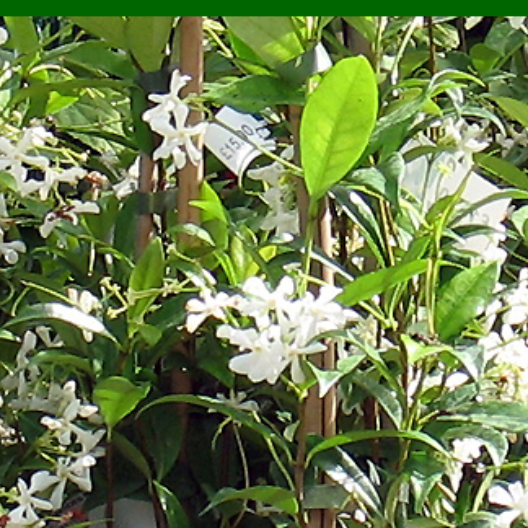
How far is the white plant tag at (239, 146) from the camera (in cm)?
156.9
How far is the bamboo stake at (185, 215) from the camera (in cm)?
156.9
